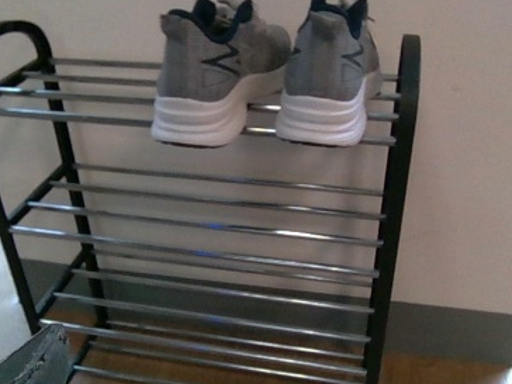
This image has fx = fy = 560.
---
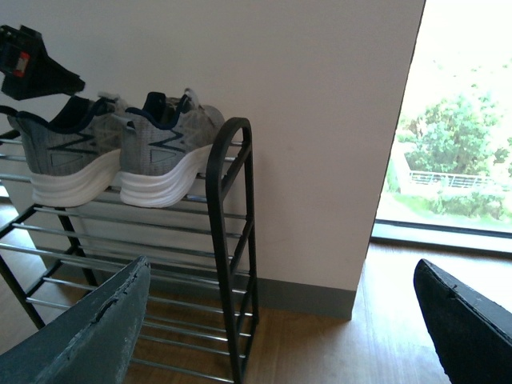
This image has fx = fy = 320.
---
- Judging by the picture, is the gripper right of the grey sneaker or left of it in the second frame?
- Right
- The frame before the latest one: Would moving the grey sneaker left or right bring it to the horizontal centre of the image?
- Left
